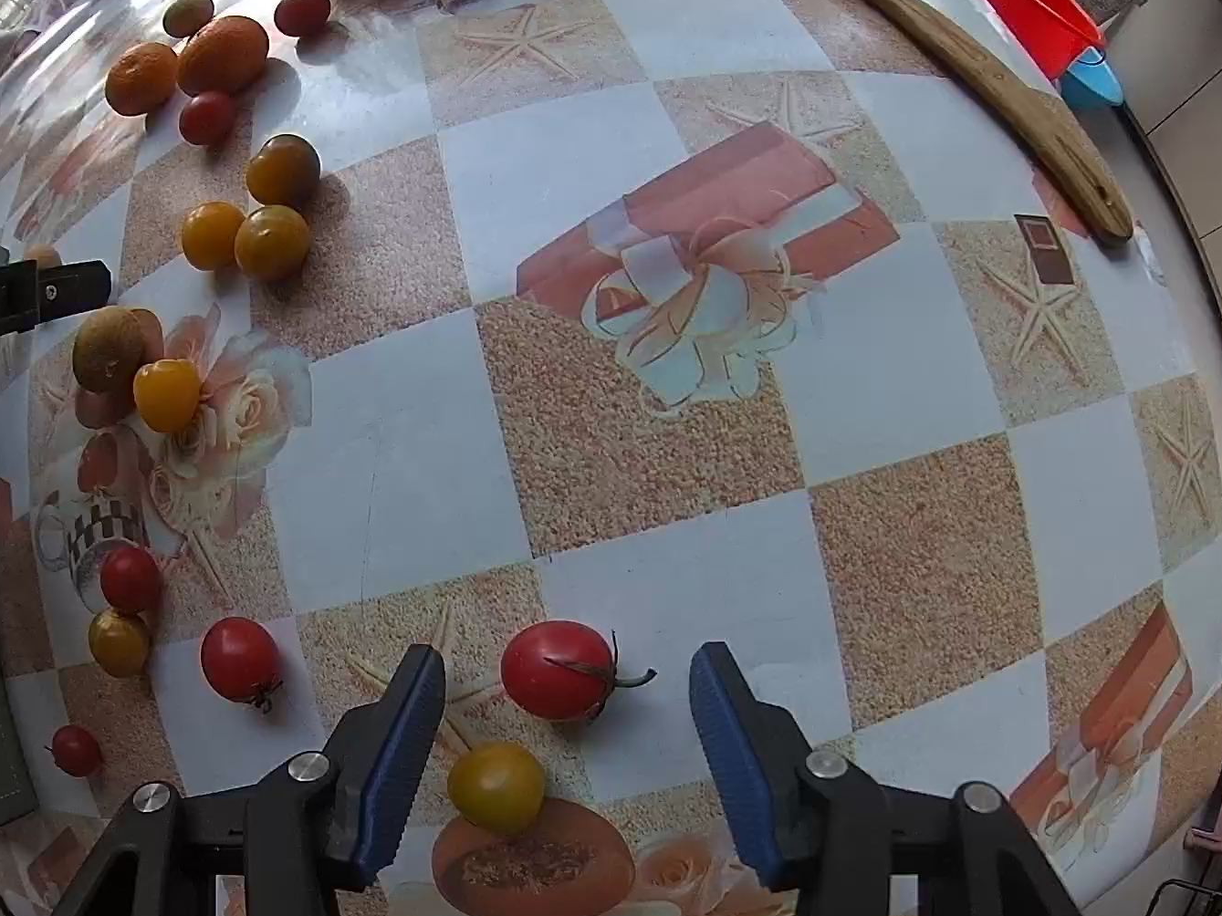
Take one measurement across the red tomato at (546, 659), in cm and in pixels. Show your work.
Real size ≈ 2.3 cm
Edge pixels: (514, 637), (604, 701)
Apparent size = √((604 − 514)² + (701 − 637)²) = 110 px
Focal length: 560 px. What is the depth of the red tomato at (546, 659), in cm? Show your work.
Depth = focal length × real size ÷ apparent size = 560 × 2.3 ÷ 110 = 11.7 cm
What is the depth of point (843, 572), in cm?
12.1
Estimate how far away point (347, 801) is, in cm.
7.0
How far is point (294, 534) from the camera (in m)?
0.134
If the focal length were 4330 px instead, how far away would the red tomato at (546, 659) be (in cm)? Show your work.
Depth = focal length × real size ÷ apparent size = 4330 × 2.3 ÷ 110 = 90.5 cm
